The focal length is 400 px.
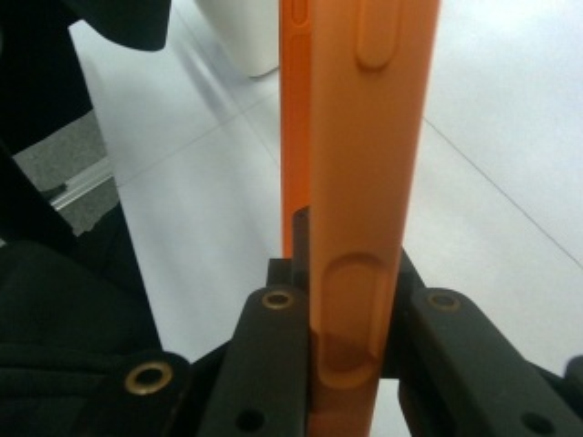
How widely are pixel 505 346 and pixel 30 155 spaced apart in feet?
5.482

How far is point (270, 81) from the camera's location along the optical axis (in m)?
0.299

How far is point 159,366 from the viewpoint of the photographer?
0.202 feet

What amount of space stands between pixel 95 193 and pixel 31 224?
86.2 cm

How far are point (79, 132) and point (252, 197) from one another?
4.543 ft

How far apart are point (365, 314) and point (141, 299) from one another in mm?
251

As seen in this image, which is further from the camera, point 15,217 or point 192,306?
point 15,217

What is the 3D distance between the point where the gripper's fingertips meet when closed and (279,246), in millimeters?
120

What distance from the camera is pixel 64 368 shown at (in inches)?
8.06

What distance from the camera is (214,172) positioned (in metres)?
0.272

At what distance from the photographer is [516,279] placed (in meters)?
0.185

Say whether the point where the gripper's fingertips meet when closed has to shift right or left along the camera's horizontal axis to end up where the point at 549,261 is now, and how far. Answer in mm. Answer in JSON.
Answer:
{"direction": "right", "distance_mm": 111}

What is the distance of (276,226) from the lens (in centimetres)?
23.7

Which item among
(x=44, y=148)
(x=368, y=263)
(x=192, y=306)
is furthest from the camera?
(x=44, y=148)

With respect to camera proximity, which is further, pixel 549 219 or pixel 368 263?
pixel 549 219

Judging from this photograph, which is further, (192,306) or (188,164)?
(188,164)

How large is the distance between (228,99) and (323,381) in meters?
0.265

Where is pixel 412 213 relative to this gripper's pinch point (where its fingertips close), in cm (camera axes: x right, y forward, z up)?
(5.6, 10.4, 0.9)

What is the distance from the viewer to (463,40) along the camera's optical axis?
0.265 metres

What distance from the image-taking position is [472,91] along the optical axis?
243mm

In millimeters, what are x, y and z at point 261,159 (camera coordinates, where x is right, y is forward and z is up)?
(-20, 266, 40)

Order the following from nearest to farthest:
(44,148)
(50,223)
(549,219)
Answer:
1. (549,219)
2. (50,223)
3. (44,148)

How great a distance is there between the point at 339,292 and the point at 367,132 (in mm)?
27

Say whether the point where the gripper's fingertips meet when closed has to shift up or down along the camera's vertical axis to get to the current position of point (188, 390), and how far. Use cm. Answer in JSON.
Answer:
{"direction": "down", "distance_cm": 1.9}

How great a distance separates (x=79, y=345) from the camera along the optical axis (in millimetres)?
231

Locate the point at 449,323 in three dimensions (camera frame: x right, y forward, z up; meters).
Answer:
(0.028, 0.069, -0.018)

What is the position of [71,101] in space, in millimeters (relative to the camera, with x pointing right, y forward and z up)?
(-630, 1141, 338)
